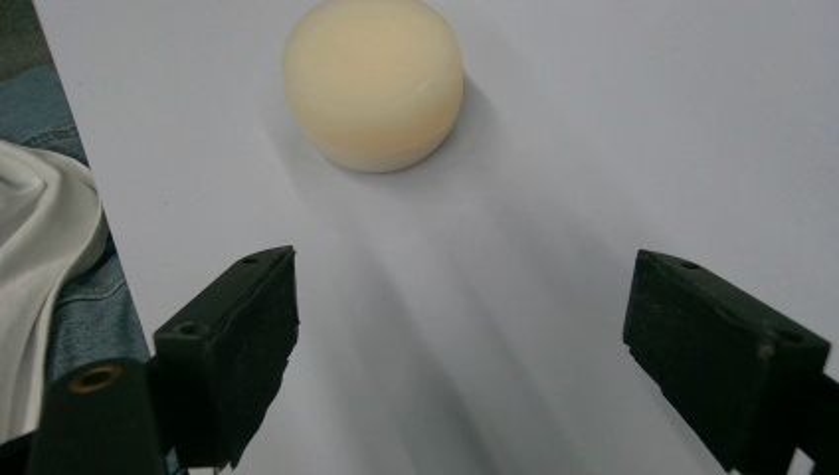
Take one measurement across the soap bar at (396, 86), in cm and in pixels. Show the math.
Actual size ≈ 6.1 cm
Edge pixels: (283, 86), (462, 86)
Apparent size = 462 − 283 = 179 px
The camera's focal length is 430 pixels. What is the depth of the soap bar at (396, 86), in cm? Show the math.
Distance = focal length × actual size / apparent size = 430 × 6.1 / 179 = 14.7 cm
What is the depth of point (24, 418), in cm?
21.4
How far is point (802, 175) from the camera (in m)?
0.16
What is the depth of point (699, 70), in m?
0.18
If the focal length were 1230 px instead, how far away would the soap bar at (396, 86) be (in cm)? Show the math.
Distance = focal length × actual size / apparent size = 1230 × 6.1 / 179 = 41.9 cm
